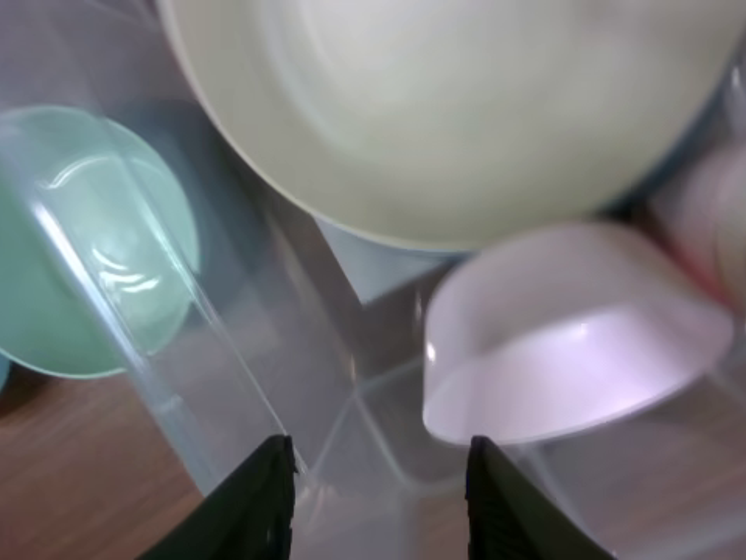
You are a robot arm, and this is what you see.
- How far is the container at (286, 358) displaced sideways from the gripper fingers?
- 2.0 inches left
